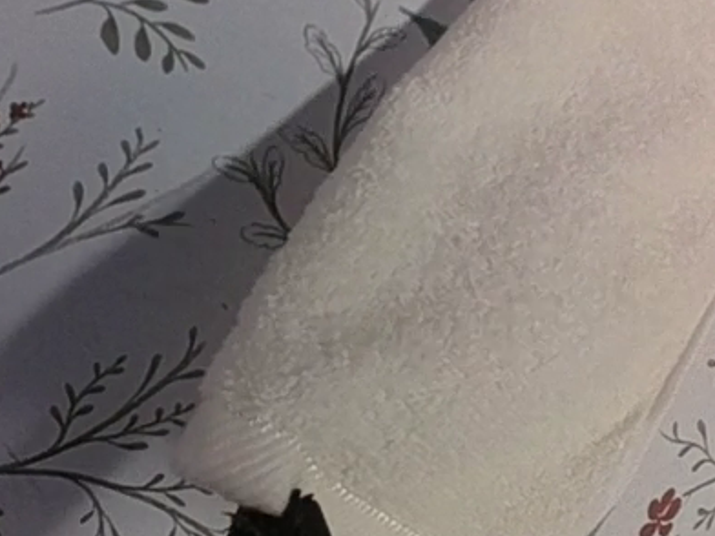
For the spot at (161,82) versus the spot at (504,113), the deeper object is the spot at (504,113).
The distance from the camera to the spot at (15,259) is 0.117 m.
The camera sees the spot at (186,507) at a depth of 0.130 m.
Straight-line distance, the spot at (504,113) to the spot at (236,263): 0.078 m.
